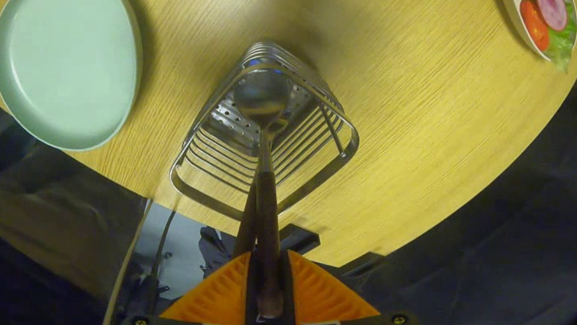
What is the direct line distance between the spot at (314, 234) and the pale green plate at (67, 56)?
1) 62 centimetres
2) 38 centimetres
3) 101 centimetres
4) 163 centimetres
2
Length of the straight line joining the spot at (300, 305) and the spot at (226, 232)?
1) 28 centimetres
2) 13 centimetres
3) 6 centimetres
1
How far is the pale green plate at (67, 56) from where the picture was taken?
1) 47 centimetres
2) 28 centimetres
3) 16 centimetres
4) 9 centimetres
3
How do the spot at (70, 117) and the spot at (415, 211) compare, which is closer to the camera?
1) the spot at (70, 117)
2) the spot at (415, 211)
1
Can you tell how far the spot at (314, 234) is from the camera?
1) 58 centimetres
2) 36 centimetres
2
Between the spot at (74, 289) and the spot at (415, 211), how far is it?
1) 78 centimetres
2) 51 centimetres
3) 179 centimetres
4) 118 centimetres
2
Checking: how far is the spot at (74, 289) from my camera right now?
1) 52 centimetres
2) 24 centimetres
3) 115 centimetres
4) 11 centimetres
2
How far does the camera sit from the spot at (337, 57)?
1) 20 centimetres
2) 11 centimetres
1
